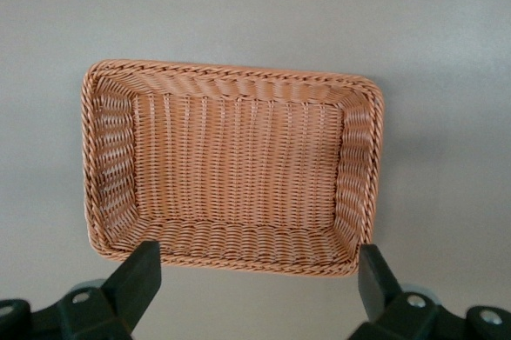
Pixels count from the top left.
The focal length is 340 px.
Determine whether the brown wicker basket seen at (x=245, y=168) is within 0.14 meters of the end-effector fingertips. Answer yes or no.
No.
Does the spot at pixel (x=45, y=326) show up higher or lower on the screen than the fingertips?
Lower.
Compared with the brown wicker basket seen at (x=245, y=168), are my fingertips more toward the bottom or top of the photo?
Bottom.
